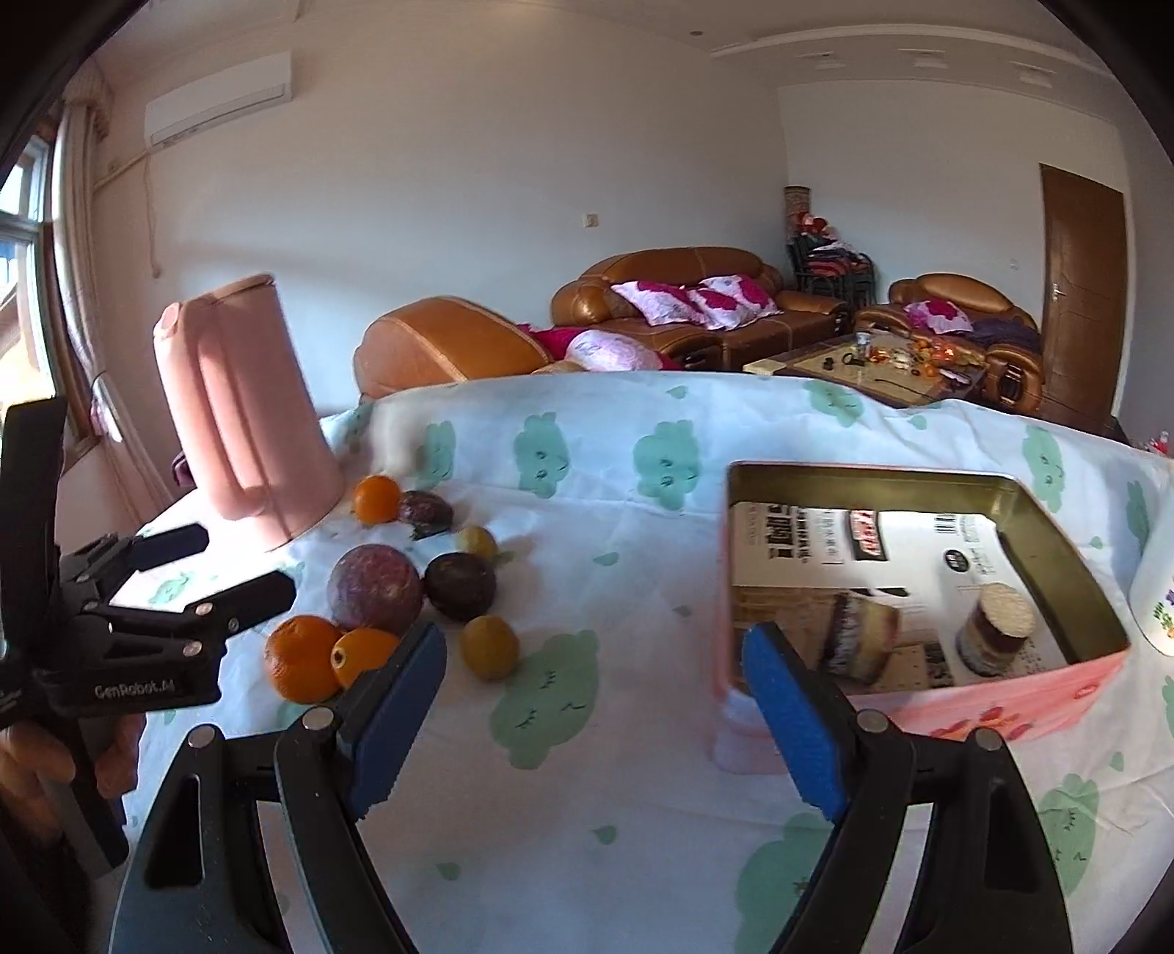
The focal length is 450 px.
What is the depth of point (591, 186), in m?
2.373
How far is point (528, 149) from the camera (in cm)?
203.1
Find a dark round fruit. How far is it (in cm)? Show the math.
Position in the image: (458, 581)
Endpoints: (459, 552), (459, 621)
Span in the image = 621 - 552 = 69 px
Real span ≈ 3.6 cm
Depth = focal length * real span / span in the image = 450 * 3.6 / 69 = 23.5 cm
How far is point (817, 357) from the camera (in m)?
1.630
